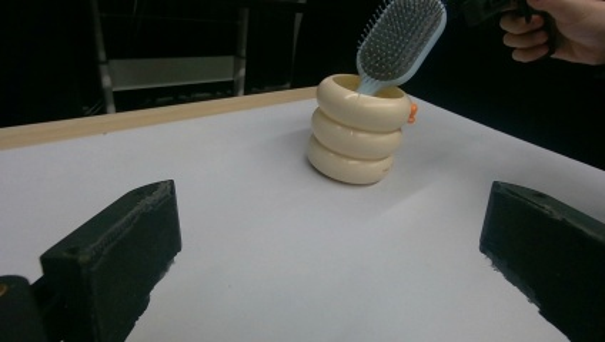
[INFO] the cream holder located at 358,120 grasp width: 9.6 cm
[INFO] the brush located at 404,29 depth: 32.0 cm
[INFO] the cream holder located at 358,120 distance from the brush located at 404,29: 11.3 cm
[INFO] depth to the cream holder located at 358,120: 30.1 cm
